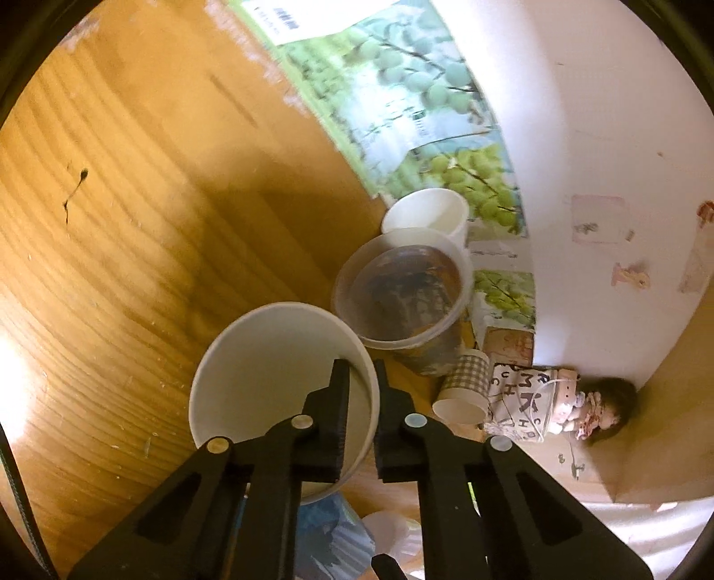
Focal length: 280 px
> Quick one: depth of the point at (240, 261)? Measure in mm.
Roughly 135 mm from the viewpoint.
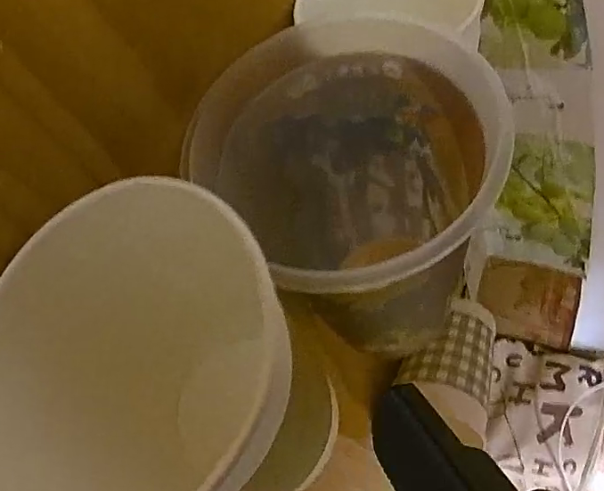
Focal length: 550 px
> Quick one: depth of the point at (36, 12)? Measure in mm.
Roughly 108 mm from the viewpoint.
